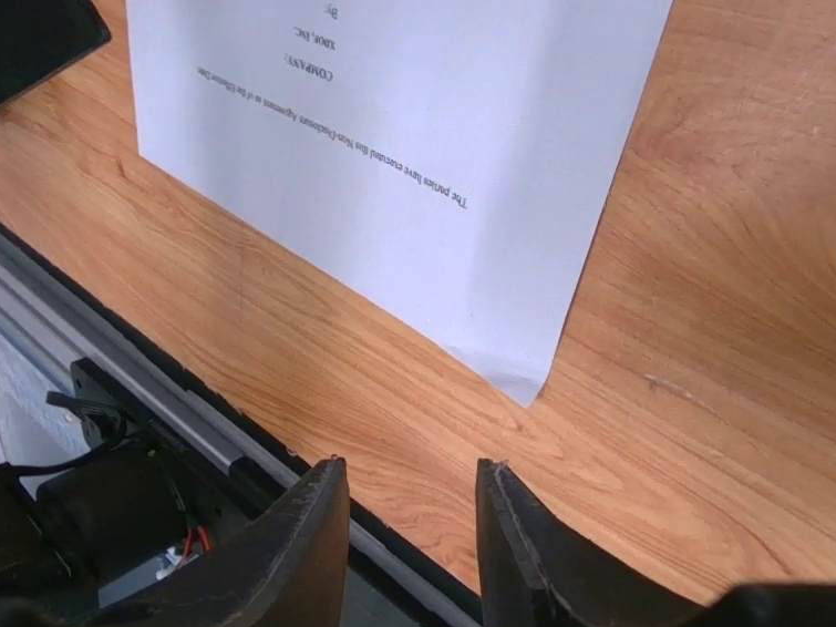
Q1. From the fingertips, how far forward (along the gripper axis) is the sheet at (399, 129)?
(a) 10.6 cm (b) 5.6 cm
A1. a

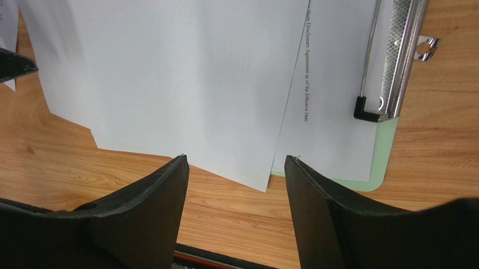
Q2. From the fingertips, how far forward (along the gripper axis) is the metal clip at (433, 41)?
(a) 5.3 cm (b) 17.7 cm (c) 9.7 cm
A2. a

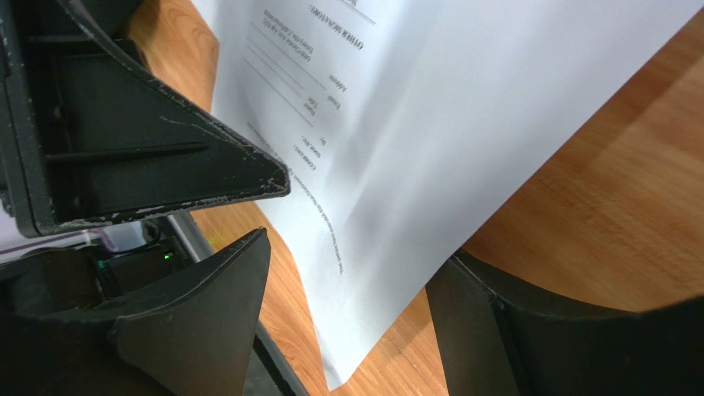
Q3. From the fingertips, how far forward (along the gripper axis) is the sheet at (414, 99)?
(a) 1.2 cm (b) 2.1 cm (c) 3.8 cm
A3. c

